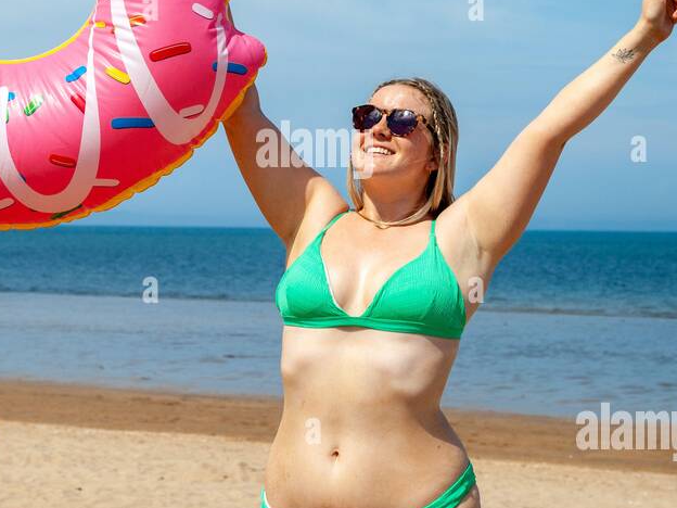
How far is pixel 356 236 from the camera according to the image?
2.70 metres

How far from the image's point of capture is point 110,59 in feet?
9.30

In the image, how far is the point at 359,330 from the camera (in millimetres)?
2570

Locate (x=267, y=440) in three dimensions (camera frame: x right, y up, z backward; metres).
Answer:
(-0.57, -1.48, -9.71)

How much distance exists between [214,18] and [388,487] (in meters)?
1.20

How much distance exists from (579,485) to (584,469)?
0.60 metres

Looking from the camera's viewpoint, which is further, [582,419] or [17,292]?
[17,292]

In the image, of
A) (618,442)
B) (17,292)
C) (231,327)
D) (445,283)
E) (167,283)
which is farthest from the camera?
(167,283)

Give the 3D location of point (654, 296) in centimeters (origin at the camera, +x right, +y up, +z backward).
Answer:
(823, -111, -3175)

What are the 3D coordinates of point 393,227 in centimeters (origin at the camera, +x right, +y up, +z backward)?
(12, 6, -271)

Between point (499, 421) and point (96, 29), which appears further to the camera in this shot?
point (499, 421)

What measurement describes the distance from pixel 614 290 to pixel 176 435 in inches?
1028

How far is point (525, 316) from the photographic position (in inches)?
910

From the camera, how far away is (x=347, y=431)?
2.55 m

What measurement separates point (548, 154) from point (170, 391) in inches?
400

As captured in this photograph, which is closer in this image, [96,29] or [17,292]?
[96,29]

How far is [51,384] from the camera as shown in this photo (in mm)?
12867

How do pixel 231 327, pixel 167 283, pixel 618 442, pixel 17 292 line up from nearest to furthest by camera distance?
1. pixel 618 442
2. pixel 231 327
3. pixel 17 292
4. pixel 167 283

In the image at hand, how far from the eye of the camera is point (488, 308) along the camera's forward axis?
2459 cm

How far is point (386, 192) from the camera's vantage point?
274cm

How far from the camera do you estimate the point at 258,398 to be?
1201cm

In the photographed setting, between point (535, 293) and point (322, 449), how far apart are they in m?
29.3

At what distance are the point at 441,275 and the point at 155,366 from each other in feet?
39.9
